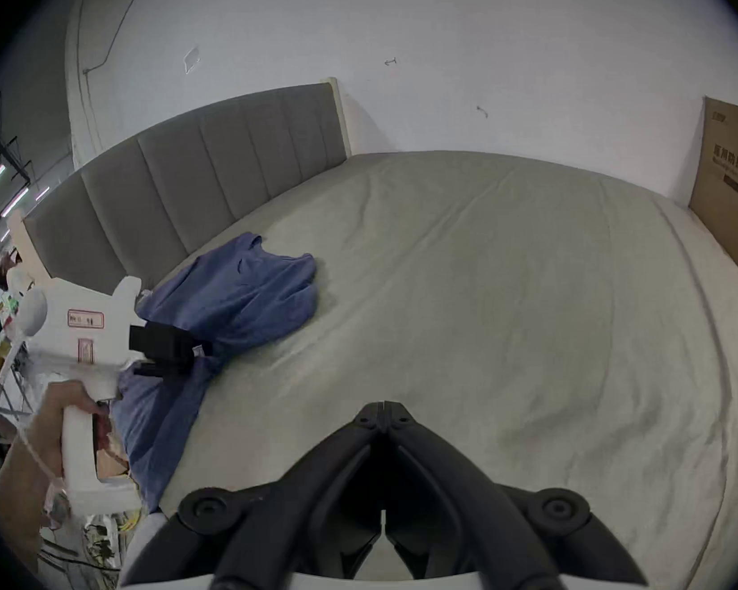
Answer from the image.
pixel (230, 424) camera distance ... 20 centimetres
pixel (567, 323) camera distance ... 21 centimetres
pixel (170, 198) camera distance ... 47 centimetres
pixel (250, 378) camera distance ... 24 centimetres
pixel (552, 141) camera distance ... 63 centimetres
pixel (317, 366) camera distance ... 24 centimetres
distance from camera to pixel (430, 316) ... 25 centimetres
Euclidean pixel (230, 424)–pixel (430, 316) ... 23 centimetres
